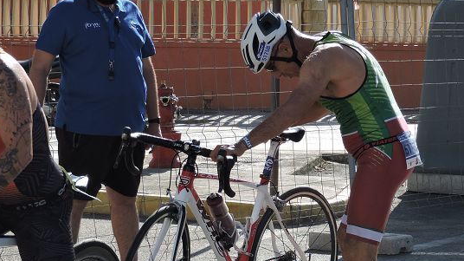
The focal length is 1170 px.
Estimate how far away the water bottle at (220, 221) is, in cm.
607.8
